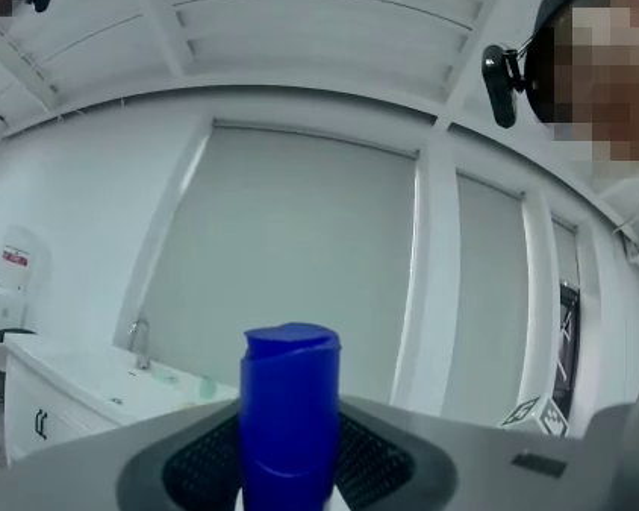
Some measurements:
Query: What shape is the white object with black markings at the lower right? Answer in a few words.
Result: A cube or box shape.
Query: What is the depth value of pixel x=215, y=385? A rough figure will do.
Result: Roughly 0.9 metres.
Query: Measure how far the blue bottle at x=288, y=472 and pixel x=342, y=87 are from each other. A rough figure will do.
Result: Roughly 1.8 metres.
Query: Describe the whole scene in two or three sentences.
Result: A wide-angle view shows a bright white room with large pale panels along the wall and a white beamed ceiling. A blue container stands upright in front of the camera, near the dark gripper parts, and a white counter with a faucet is on the left. Part of a person's head, pixelated over the face, appears at the upper right.
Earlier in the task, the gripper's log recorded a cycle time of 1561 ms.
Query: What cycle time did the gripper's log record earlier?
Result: The log recorded a cycle time of 1561 ms.
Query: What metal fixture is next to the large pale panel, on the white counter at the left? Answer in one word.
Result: Faucet
